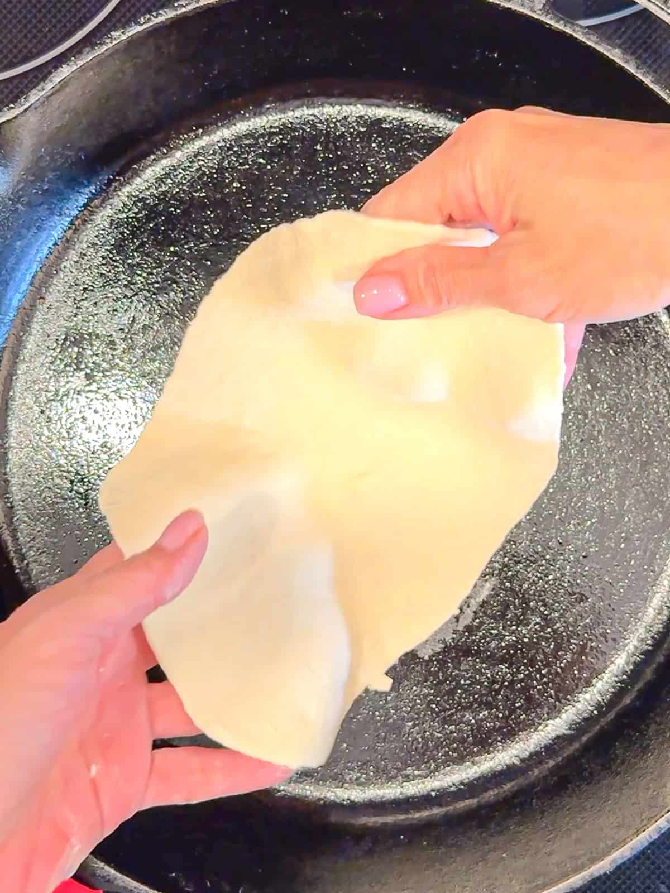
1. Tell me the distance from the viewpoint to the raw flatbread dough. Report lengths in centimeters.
34.9
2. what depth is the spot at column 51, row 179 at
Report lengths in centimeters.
39.4
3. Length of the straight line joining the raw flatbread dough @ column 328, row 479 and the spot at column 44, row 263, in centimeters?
14.8
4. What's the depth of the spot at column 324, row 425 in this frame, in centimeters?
34.8
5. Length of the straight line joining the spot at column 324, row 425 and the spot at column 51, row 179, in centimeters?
14.7
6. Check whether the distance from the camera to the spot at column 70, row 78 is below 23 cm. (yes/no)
no
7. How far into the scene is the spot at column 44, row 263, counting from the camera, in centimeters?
40.4
